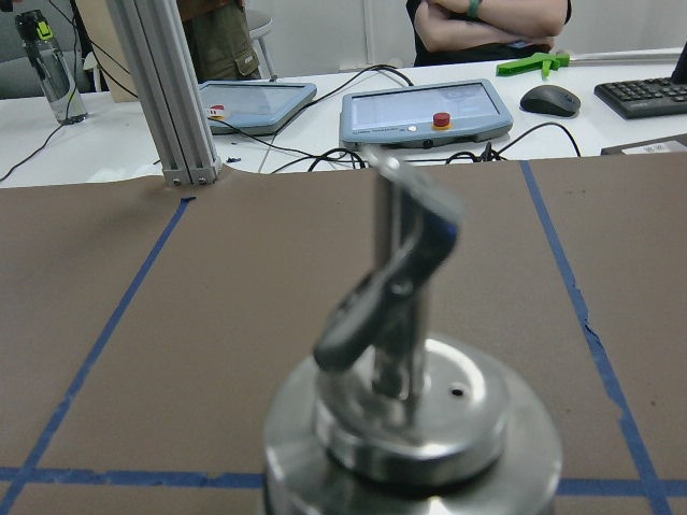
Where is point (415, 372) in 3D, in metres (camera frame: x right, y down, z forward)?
(0.027, 0.043, 0.187)

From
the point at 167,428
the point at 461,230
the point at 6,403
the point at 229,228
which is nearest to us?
the point at 167,428

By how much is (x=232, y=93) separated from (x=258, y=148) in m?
0.253

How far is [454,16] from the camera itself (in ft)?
4.666

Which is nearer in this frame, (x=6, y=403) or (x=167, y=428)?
(x=167, y=428)

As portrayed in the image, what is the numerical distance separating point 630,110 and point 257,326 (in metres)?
0.791

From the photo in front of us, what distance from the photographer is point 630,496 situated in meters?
0.280

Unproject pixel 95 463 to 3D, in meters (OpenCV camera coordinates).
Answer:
(-0.166, 0.138, 0.333)

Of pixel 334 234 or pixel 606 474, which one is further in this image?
pixel 334 234

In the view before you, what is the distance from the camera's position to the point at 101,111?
1199mm

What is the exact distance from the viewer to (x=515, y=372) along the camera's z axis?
0.356 m

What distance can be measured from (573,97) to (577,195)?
18.87 inches

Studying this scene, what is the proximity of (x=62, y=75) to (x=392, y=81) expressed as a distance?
733 mm

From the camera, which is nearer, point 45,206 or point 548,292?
point 548,292

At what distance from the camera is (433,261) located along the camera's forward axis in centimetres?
15.9

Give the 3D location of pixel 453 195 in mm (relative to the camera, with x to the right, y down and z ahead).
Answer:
(121, -69, 546)

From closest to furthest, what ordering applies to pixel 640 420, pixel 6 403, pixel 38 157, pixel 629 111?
pixel 640 420, pixel 6 403, pixel 629 111, pixel 38 157

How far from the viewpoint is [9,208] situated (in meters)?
0.633

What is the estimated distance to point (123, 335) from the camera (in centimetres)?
42.7

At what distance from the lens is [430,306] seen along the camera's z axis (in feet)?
1.368

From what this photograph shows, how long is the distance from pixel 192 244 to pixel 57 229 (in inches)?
7.18

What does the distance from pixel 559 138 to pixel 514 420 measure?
0.746 meters

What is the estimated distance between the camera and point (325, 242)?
0.503m
